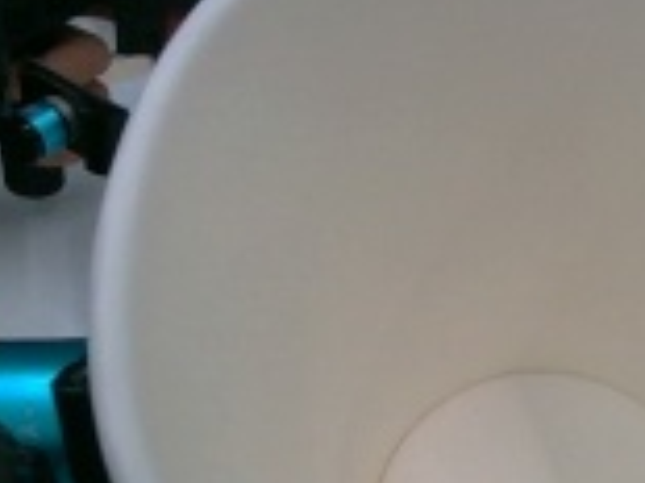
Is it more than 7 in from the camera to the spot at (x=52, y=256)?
Yes.
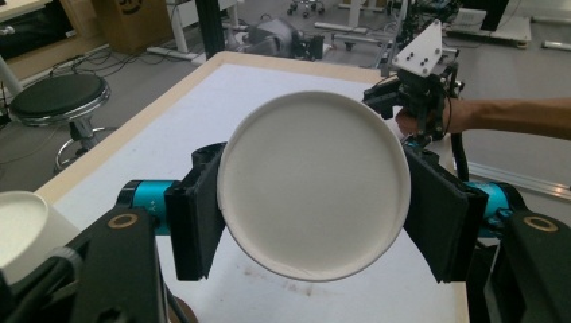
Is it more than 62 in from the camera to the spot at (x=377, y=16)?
Yes.
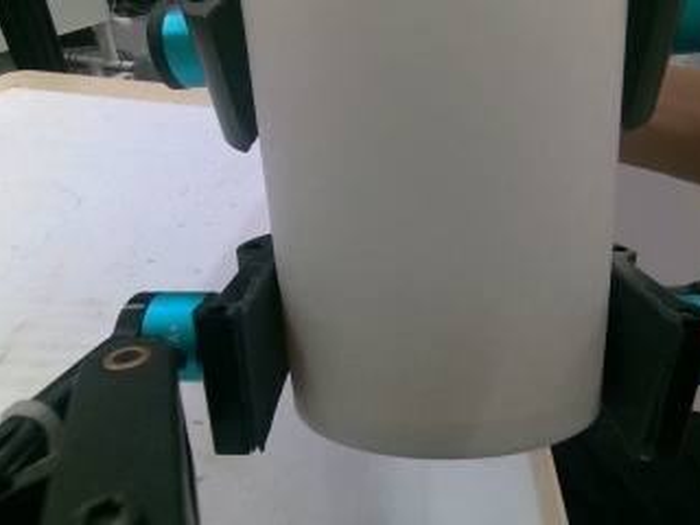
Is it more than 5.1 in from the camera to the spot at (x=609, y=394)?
No.
